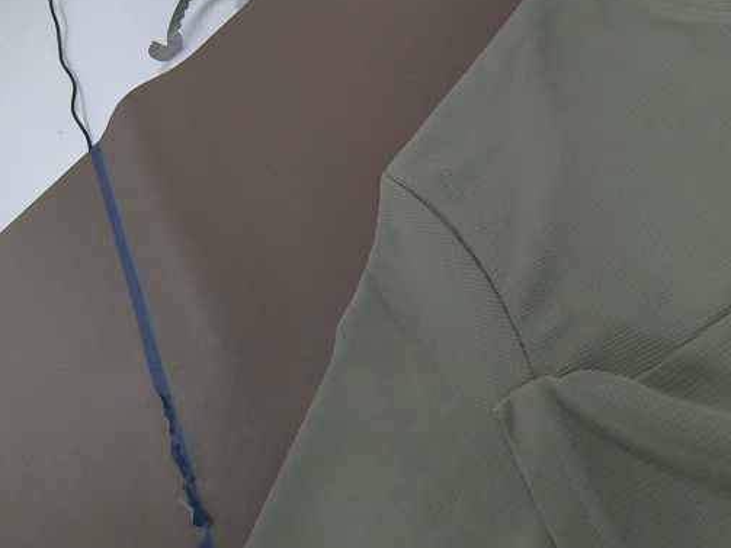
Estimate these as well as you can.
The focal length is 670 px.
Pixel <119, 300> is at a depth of 43.2 cm.
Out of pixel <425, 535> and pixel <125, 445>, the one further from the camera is pixel <125, 445>.
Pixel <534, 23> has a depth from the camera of 32.5 cm.
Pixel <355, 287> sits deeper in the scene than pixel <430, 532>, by 5.2 cm.
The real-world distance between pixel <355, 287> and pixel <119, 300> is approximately 17.7 cm.
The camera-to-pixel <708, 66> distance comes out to 27.8 cm.
